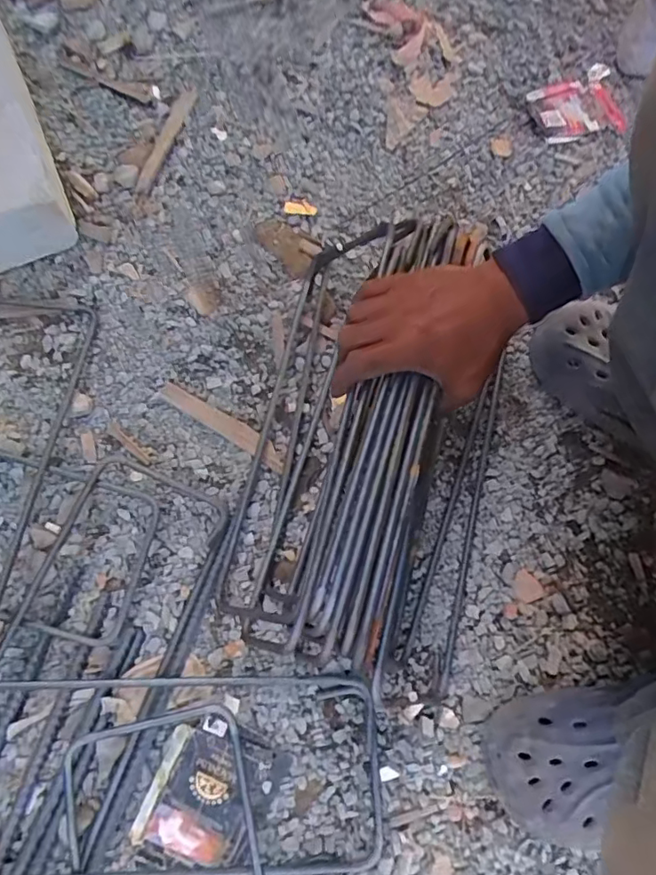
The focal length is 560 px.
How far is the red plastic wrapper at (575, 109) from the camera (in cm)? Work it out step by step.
Endpoints: (534, 122), (613, 96)
Real size ≈ 10.3 cm
Size in pixels = √((613 − 534)² + (122 − 96)²) = 83 px
Depth = focal length × real size ÷ size in pixels = 560 × 10.3 ÷ 83 = 69.5 cm
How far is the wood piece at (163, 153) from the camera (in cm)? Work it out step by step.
Endpoints: (195, 89), (137, 208)
Real size ≈ 15.5 cm
Size in pixels = √((195 − 137)² + (208 − 89)²) = 132 px
Depth = focal length × real size ÷ size in pixels = 560 × 15.5 ÷ 132 = 65.8 cm
